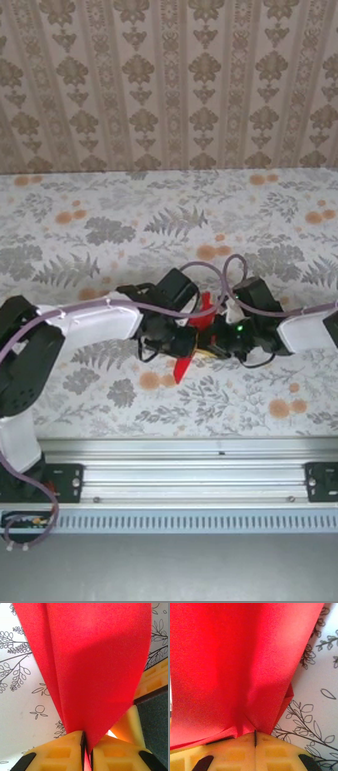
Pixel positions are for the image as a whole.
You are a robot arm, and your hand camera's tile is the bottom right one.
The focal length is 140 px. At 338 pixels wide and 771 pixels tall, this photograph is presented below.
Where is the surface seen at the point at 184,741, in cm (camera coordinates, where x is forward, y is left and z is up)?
(6.7, 3.4, -2.7)

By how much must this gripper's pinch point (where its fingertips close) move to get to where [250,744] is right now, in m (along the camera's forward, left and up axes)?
(-0.020, 0.003, 0.005)

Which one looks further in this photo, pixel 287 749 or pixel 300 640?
pixel 287 749

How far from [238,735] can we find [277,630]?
0.226ft

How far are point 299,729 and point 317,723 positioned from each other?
0.011m

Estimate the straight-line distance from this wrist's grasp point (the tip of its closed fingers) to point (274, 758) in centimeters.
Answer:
3.4

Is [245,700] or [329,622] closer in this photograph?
[329,622]

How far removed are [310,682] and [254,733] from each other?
0.050 metres

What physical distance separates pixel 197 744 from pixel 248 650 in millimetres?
57

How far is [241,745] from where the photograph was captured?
2.83 inches

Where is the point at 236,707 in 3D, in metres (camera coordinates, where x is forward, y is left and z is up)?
(0.076, 0.010, -0.012)

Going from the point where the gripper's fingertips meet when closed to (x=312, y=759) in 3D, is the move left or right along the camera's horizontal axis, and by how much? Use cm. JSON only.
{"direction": "right", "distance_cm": 2.4}

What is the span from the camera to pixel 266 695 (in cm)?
6.5

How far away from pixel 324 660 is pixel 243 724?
60 millimetres

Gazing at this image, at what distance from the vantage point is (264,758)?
0.198 feet

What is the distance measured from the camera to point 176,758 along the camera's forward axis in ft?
0.230

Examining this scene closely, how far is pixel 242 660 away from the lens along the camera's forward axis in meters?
0.060

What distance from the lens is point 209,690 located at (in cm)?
5.8

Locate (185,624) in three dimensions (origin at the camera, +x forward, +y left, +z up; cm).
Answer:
(4.4, 2.2, 2.0)

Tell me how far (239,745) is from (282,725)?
25 mm

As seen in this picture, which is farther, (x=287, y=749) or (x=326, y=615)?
(x=287, y=749)

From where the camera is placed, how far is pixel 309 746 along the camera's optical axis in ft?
0.206

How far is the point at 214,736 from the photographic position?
0.074 m

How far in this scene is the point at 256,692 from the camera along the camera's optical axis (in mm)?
68
